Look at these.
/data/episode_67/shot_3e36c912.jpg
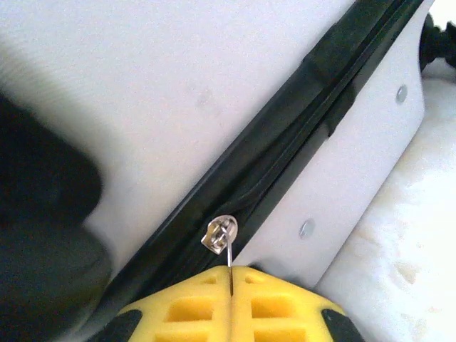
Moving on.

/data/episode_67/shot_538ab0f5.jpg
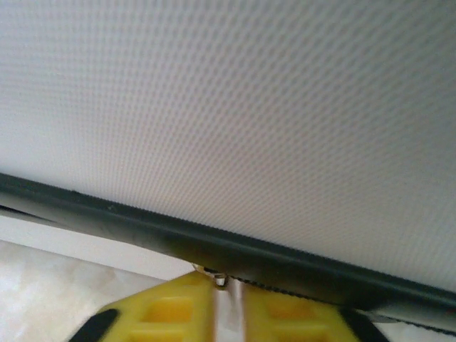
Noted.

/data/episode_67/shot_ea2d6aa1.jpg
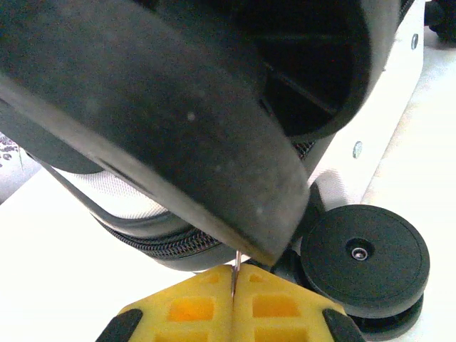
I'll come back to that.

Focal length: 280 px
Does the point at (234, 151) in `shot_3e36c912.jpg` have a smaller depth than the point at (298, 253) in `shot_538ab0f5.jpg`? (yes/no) no
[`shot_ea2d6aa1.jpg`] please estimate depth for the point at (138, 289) 9.7 in
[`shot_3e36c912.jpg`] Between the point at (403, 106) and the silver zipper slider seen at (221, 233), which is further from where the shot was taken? the point at (403, 106)
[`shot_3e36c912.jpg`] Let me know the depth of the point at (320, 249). 6.5 in
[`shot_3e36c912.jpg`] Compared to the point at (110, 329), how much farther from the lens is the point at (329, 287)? 4.8 in
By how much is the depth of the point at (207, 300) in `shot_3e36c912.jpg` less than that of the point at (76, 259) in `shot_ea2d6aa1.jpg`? 9.7 in
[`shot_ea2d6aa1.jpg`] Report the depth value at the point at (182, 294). 2.8 in
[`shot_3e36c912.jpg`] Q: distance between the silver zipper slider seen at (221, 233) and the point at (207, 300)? 1.0 in
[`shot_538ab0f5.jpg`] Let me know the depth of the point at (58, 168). 2.7 in
